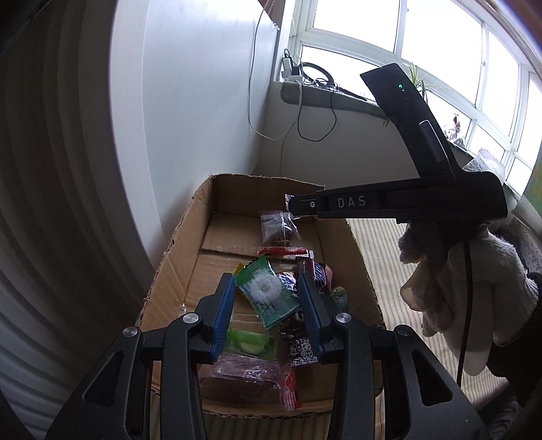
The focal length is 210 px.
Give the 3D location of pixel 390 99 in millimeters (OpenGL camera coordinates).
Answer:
(72, 73, -89)

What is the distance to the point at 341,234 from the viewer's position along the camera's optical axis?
0.220 m

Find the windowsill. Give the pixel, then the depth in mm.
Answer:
(321, 94), 571 mm

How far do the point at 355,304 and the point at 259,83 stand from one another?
1.749 ft

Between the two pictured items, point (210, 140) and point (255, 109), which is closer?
point (210, 140)

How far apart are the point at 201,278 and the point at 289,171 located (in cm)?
61.5

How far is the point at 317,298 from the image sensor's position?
3.56 inches

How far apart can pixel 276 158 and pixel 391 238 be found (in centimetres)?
52.5

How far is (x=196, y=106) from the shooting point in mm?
207

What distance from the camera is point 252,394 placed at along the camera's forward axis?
10.4 centimetres

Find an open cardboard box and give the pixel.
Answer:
(176, 237)

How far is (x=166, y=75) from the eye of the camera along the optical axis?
0.426ft

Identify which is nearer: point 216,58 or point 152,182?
point 152,182

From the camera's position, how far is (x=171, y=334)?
0.065m

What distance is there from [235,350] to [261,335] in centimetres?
2.6

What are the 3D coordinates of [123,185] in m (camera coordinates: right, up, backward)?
(-0.101, 0.028, -0.120)

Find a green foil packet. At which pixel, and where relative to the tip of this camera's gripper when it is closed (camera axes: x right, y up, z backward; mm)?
(267,298), offset (1, -4, 24)

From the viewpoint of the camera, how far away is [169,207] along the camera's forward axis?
0.686ft

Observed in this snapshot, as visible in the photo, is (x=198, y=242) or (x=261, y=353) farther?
(x=198, y=242)

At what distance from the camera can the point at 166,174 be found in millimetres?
188
